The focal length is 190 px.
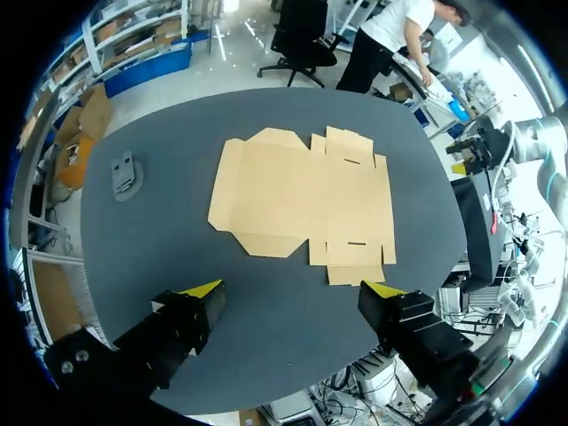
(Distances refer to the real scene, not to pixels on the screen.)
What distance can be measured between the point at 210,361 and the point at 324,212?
1.191 ft

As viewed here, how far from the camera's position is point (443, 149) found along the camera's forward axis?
2.06 m

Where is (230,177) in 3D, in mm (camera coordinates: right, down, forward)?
(-116, -79, 331)

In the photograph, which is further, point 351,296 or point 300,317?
point 351,296

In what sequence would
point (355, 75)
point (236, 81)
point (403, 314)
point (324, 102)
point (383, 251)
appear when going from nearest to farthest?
1. point (403, 314)
2. point (383, 251)
3. point (324, 102)
4. point (355, 75)
5. point (236, 81)

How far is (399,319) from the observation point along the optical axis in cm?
6.2

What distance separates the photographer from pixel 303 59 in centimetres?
107.9

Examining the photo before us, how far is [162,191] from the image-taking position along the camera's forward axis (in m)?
0.29

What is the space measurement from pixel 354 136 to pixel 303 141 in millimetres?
154

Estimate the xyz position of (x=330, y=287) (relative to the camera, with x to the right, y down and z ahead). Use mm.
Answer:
(73, 128, 333)

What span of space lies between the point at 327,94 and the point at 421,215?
17.88 inches

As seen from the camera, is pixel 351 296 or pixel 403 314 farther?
pixel 351 296

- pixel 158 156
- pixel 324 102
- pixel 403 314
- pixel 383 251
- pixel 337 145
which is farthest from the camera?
pixel 324 102

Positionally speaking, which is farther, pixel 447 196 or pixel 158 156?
pixel 447 196

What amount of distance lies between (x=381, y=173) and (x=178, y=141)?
0.49 m

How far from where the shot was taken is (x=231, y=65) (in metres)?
1.33

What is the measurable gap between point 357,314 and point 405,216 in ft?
0.92

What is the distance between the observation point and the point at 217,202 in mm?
314

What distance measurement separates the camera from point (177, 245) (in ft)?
0.91

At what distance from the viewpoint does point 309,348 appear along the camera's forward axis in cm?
29.2

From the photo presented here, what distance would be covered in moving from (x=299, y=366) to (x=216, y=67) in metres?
2.19

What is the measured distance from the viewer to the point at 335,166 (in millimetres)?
400

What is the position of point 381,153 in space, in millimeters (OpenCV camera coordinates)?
(250, -187, 461)
